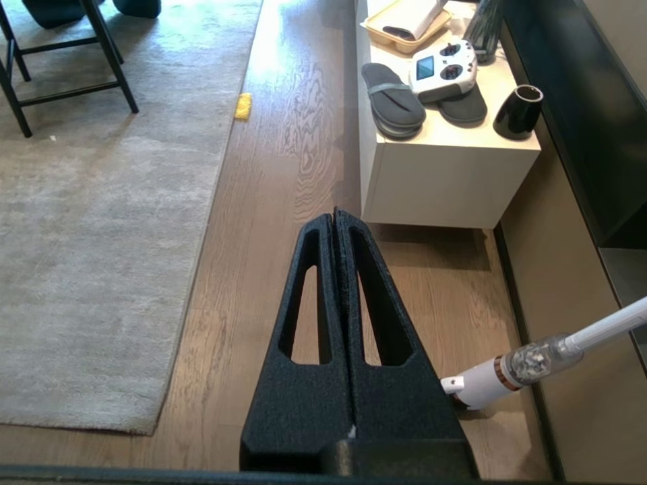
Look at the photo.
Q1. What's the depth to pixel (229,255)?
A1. 1.282 m

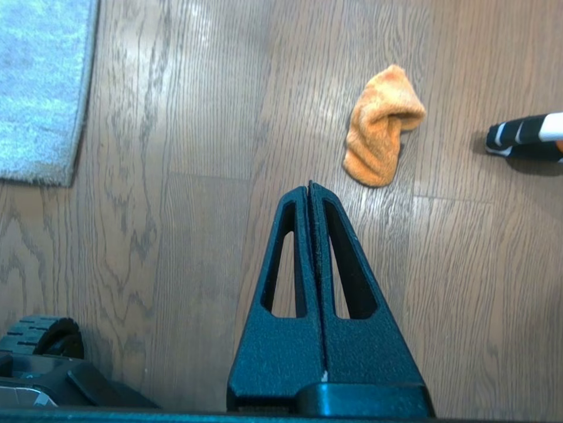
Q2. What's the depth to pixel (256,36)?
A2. 0.589 m

